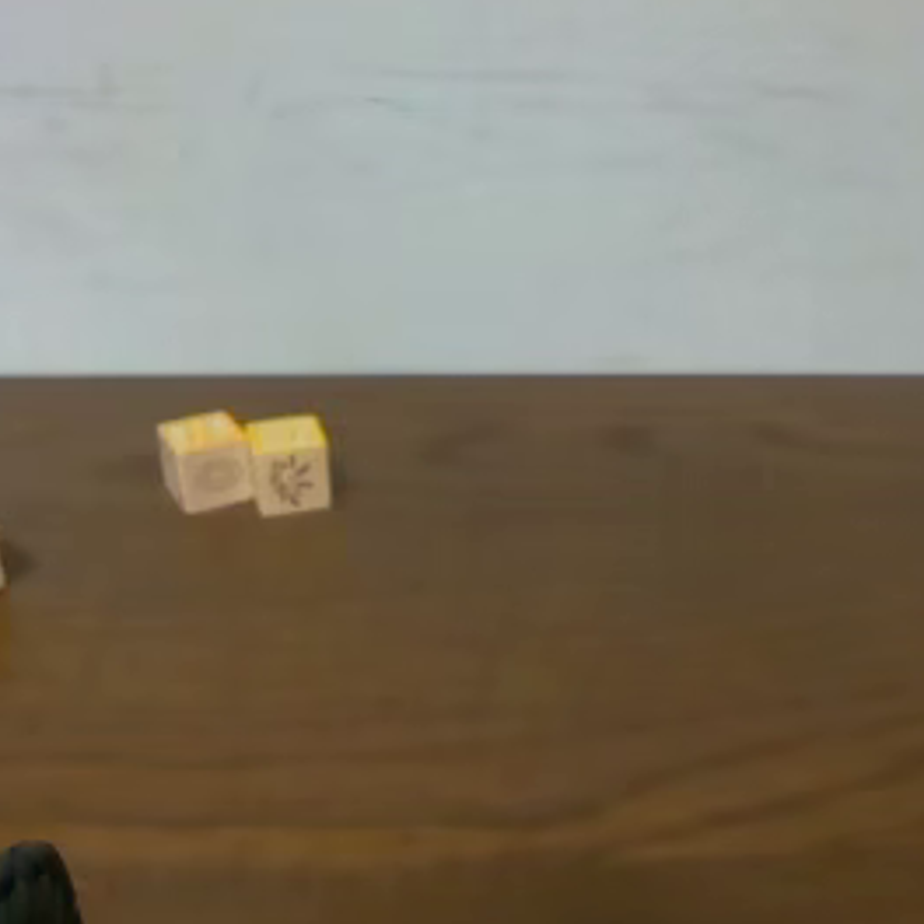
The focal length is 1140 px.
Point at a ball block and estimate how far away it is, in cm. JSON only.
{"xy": [201, 442], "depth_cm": 46.1}
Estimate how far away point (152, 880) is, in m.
0.307
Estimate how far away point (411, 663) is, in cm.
39.3
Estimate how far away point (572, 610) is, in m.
0.425
